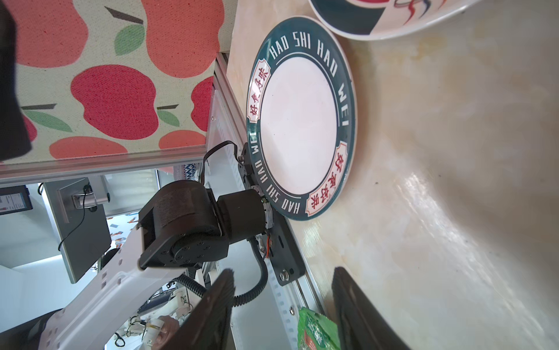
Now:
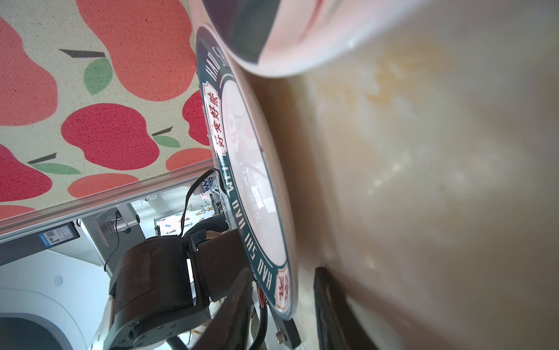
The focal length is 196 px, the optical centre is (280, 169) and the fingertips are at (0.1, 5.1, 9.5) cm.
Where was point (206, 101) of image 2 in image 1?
[254, 75]
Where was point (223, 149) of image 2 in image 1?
[255, 117]
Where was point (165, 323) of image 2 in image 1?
[203, 240]
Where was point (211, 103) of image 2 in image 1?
[258, 77]
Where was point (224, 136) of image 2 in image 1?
[261, 106]
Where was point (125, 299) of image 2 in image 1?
[173, 215]
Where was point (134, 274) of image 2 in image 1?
[179, 199]
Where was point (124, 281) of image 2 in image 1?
[169, 204]
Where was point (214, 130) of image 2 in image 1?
[252, 100]
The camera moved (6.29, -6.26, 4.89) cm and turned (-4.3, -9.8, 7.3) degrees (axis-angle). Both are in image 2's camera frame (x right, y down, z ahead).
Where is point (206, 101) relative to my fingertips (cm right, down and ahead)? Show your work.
Same point in image 1: (254, 75)
Lens distortion: small
Corrected for the turn = (254, 75) rotated by (4.3, 9.8, -7.3) degrees = (274, 60)
Shift in x = 274 - 206 = 68 px
Pixels from centre = 274 - 280 = -6 px
Depth = (focal length * move right - pixels from centre * move ahead) / shift = (196 * 6.29 - (-6) * 4.89) / 68 = (1232.84 - (-29.34)) / 68 = 1262.18 / 68 = 18.6 cm
Right of the camera ≈ -7.0 cm
Down from the camera ≈ -6.0 cm
From the fingertips = (right, down, depth) - fingertips = (-7.0, -6.0, 18.6) - (0.1, 5.1, 9.5) = (-7.1, -11.1, 9.1) cm
Would the fingertips close on that exact spot? no
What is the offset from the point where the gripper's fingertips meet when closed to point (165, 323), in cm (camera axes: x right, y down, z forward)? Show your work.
Same point in image 1: (203, 240)
Lens distortion: small
Corrected for the turn = (203, 240) rotated by (4.3, 9.8, -7.3) degrees = (249, 227)
Shift in y = 227 - 323 = -96 px
Pixels from centre = 227 - 169 = 58 px
Depth = (focal length * move down - pixels from centre * move ahead) / shift = (196 * (-6.26) - 58 * 4.89) / (-96) = (-1226.96 - 283.62) / (-96) = -1510.58 / (-96) = 15.7 cm
Right of the camera ≈ -9.3 cm
Down from the camera ≈ 11.5 cm
From the fingertips = (right, down, depth) - fingertips = (-9.3, 11.5, 15.7) - (0.1, 5.1, 9.5) = (-9.4, 6.4, 6.2) cm
Would the fingertips close on that exact spot? no
